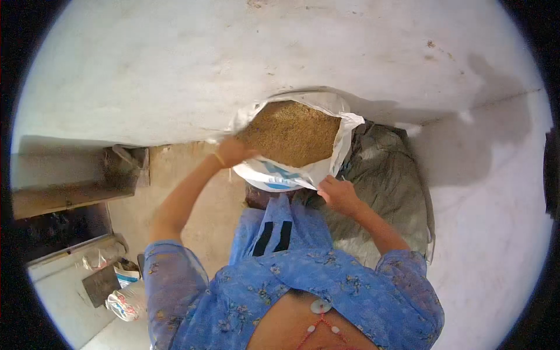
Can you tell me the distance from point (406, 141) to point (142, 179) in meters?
2.440

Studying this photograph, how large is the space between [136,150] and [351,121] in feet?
6.638

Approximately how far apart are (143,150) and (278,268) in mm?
1951

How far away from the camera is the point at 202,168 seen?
0.389 metres

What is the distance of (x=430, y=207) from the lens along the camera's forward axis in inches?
30.35

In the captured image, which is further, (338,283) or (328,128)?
(328,128)

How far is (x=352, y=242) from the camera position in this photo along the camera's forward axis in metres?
0.903

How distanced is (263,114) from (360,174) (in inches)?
28.01

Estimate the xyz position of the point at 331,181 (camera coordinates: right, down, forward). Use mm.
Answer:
(113, 19, 427)

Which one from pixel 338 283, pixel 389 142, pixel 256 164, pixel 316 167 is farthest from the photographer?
pixel 389 142

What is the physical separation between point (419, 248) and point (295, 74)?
3.310ft

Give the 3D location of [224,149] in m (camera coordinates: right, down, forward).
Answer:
(-0.156, -0.063, 0.444)

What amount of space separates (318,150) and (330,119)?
0.382 ft

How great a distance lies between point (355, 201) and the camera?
406mm

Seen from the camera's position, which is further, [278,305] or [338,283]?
[338,283]

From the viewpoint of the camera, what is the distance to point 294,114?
554 millimetres

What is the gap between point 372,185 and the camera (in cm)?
96.0

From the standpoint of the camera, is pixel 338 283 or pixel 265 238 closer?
pixel 338 283

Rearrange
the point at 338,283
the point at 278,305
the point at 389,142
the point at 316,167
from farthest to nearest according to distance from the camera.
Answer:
the point at 389,142 > the point at 316,167 > the point at 338,283 > the point at 278,305

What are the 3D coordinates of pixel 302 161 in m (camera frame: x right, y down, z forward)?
(0.057, -0.040, 0.575)

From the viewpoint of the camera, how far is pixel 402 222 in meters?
0.799

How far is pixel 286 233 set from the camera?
1.775 ft

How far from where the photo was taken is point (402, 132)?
973mm
